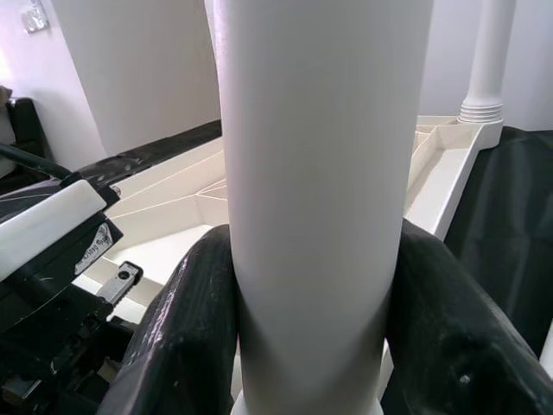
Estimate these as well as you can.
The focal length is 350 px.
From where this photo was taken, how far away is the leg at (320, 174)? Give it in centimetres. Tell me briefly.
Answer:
In this image, the depth of the leg at (320, 174) is roughly 5.7 centimetres.
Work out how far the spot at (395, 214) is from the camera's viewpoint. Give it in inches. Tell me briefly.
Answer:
The camera sees the spot at (395, 214) at a depth of 2.5 inches.
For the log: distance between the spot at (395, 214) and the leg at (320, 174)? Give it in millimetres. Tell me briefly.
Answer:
The distance separating the spot at (395, 214) and the leg at (320, 174) is roughly 17 millimetres.
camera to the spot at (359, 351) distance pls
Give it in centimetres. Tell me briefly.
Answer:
Relative to the camera, the spot at (359, 351) sits at a depth of 6.8 centimetres.
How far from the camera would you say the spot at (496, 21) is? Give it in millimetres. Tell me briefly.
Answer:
The spot at (496, 21) is at a depth of 426 millimetres.
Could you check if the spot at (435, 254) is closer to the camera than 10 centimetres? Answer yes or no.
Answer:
Yes
